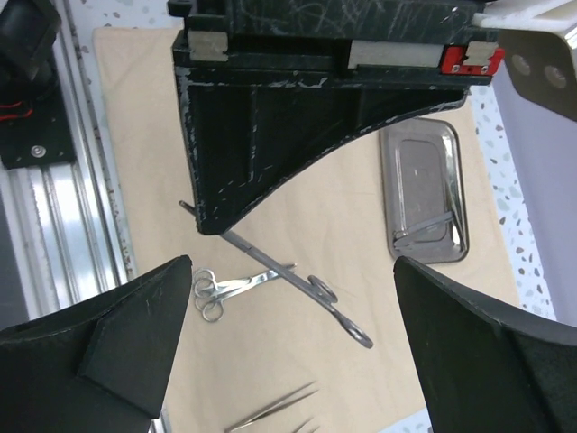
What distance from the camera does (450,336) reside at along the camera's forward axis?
0.097 meters

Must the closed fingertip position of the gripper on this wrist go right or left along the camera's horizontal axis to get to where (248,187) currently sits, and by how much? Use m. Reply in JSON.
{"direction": "left", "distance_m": 0.019}

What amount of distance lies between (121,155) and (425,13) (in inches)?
16.26

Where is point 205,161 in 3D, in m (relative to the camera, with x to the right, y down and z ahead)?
(-0.035, -0.024, 0.139)

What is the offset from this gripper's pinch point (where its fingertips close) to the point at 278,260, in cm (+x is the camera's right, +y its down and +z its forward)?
(-2.3, 3.4, 33.4)

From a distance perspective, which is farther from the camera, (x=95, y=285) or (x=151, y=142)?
(x=151, y=142)

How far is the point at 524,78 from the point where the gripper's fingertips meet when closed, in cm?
12.9

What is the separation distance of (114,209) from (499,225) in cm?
63.7

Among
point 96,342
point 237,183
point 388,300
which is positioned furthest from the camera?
point 388,300

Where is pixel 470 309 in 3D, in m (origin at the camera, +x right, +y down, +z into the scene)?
(0.043, 0.022, 0.087)

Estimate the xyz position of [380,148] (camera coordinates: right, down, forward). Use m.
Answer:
(0.135, -0.118, 0.569)

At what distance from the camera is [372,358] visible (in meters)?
0.519

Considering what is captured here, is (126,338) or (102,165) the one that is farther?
(102,165)

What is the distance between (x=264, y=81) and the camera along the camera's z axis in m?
0.110

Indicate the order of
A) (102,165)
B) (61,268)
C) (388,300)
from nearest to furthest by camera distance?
1. (61,268)
2. (102,165)
3. (388,300)

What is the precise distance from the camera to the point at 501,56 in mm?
108

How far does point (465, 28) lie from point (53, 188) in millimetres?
438

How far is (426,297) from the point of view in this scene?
11.3 centimetres

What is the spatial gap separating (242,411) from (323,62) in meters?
0.447

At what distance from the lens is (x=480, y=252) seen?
625mm

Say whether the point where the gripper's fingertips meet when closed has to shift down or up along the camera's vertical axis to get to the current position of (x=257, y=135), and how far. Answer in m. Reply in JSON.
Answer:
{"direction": "up", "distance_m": 0.051}

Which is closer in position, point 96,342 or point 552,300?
point 96,342

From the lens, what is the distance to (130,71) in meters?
0.442

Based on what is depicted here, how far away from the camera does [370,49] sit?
0.101m

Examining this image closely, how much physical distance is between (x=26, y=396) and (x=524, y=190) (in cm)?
80.7

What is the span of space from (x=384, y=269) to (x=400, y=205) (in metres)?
0.108

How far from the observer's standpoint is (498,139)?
68.1 centimetres
